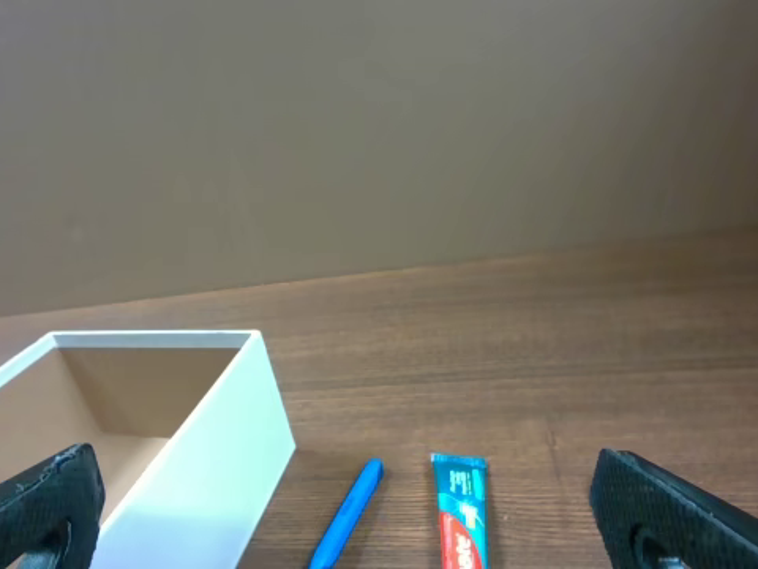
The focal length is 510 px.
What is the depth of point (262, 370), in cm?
33.5
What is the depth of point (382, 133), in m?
0.555
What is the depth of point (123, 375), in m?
0.384
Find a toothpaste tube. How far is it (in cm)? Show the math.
Pixel: (461, 471)
Endpoints: (439, 511), (485, 510)
Span in pixels = √((485 - 439)² + (511 - 510)²) = 46 px
True span ≈ 2.6 cm
Distance = focal length · true span / span in pixels = 510 · 2.6 / 46 = 28.8 cm
